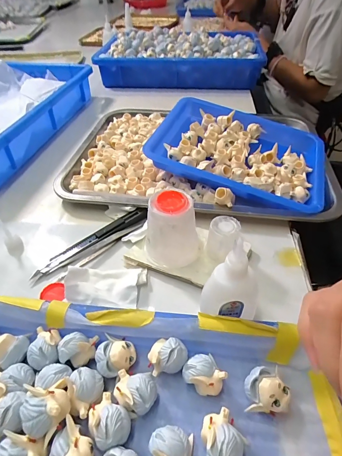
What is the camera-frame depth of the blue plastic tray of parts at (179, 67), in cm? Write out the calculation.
Opposite edges: (91, 60), (266, 60)
Physical span across the view ≈ 41.9 cm
Span in pixels = 266 - 91 = 175 px
Focal length ≈ 290 px
Depth = focal length × physical span / span in pixels = 290 × 41.9 / 175 = 69.4 cm
